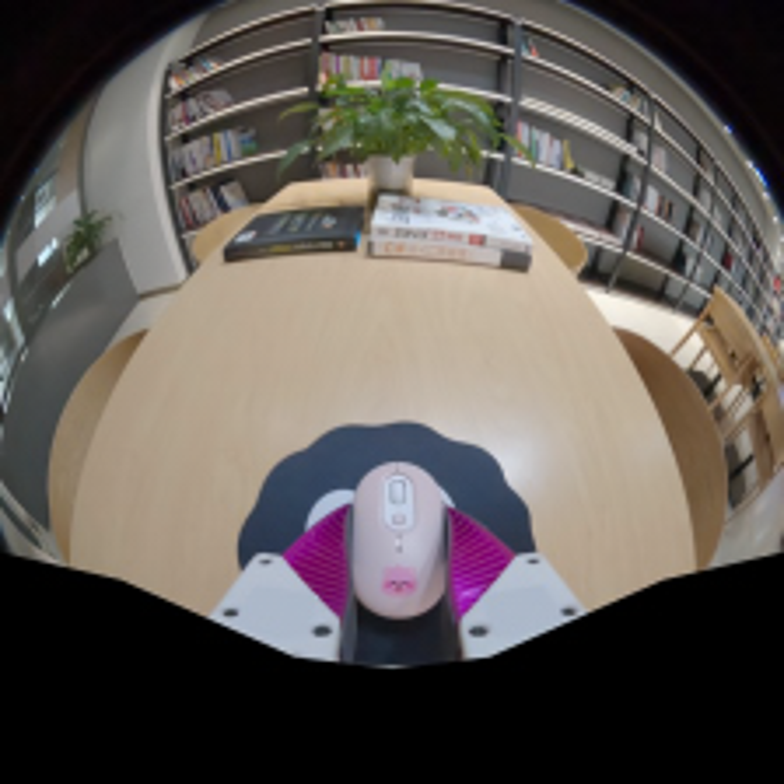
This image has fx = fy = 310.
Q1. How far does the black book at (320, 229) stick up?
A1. It stands 0.030m high.

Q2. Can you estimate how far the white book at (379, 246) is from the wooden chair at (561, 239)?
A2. Roughly 0.635m in a straight line.

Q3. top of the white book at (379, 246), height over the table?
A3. It reaches 0.023m.

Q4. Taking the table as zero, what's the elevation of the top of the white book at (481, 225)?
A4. It reaches 0.053m.

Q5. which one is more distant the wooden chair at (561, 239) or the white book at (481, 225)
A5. I think the wooden chair.

